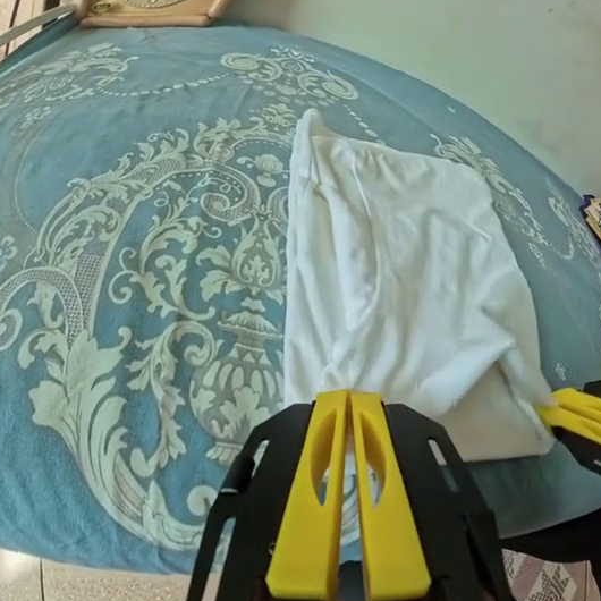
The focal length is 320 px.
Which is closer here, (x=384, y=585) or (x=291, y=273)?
(x=384, y=585)

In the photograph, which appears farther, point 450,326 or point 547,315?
point 547,315

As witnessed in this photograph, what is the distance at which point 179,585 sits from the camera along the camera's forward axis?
1.823ft

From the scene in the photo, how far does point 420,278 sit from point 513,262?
23.4 centimetres

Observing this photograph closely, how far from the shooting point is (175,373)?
0.750 ft

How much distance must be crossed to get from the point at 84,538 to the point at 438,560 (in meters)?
0.23

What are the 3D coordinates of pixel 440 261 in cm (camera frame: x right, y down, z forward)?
(17.1, -5.7, 38.3)

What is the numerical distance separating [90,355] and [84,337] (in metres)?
0.02

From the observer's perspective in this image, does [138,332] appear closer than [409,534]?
No

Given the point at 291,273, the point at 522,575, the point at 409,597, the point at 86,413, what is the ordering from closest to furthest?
the point at 409,597, the point at 86,413, the point at 291,273, the point at 522,575

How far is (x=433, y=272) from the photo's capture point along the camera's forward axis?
0.36 meters

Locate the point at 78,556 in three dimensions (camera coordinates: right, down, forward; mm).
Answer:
(-173, 162, 149)

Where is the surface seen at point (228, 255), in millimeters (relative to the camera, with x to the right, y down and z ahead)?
(-68, -44, 309)

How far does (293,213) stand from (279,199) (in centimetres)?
4.1

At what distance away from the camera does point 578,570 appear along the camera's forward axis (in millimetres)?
761

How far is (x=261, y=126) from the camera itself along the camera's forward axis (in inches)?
18.26

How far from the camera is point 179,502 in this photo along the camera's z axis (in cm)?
17.5

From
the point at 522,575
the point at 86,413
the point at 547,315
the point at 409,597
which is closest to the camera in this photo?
the point at 409,597

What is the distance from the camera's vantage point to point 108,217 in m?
0.30

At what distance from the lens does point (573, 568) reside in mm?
760

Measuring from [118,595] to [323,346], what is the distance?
0.88 m

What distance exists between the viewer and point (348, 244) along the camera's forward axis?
334mm

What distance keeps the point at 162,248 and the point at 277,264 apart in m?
0.11
